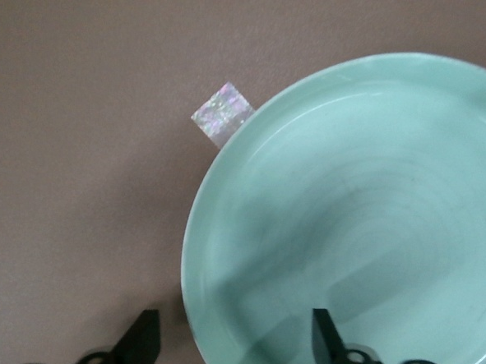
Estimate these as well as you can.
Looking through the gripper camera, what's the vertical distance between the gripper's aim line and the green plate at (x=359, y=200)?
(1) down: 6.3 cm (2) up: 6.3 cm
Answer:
2
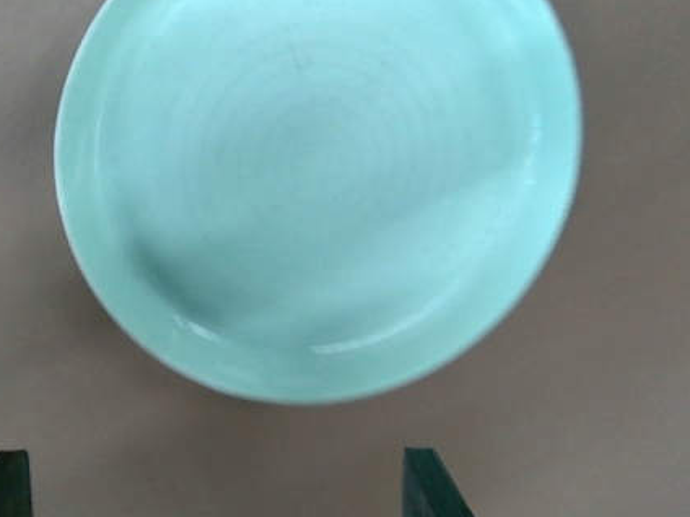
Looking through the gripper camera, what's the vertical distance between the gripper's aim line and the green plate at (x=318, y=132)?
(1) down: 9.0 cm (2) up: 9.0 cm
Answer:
2
